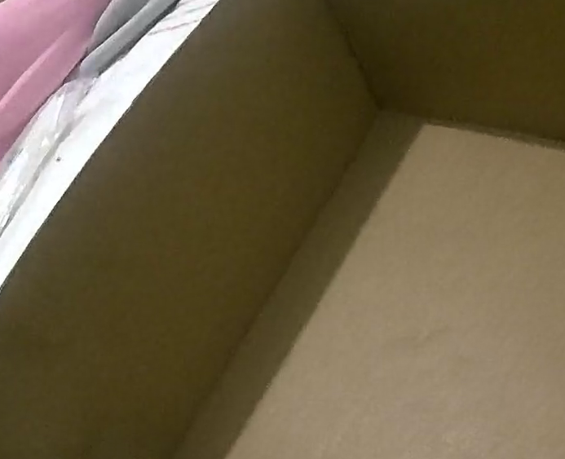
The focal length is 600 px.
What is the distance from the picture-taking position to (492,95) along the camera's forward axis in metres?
0.253

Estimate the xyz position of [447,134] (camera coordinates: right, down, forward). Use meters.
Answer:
(0.078, -0.047, 0.281)

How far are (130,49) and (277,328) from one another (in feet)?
0.778

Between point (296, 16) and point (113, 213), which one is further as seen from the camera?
point (296, 16)

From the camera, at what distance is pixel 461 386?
0.684 feet

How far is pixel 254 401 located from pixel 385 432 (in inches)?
2.32

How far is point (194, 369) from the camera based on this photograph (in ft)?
0.808

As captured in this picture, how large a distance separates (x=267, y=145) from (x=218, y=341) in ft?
0.279

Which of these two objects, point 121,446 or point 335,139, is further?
point 335,139

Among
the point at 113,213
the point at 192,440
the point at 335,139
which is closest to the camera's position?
the point at 113,213

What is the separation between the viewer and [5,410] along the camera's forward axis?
0.604 ft

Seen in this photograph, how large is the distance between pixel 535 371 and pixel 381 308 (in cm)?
6.9

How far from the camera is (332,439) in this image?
8.61 inches

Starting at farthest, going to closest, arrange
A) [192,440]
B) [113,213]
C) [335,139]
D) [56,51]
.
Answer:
[56,51], [335,139], [192,440], [113,213]

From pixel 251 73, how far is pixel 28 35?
213mm

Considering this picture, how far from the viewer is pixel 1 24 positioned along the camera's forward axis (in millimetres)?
363

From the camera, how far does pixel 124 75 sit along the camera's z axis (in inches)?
13.17

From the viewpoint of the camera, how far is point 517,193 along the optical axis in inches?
9.63

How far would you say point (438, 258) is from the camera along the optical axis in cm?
24.5

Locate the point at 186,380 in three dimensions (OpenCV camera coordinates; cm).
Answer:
(-4.0, 6.2, 24.4)

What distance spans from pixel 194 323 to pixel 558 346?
14.2 cm

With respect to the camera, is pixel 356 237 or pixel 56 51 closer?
pixel 356 237

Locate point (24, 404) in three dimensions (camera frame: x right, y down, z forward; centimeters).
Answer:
(-8.9, 5.8, 18.9)
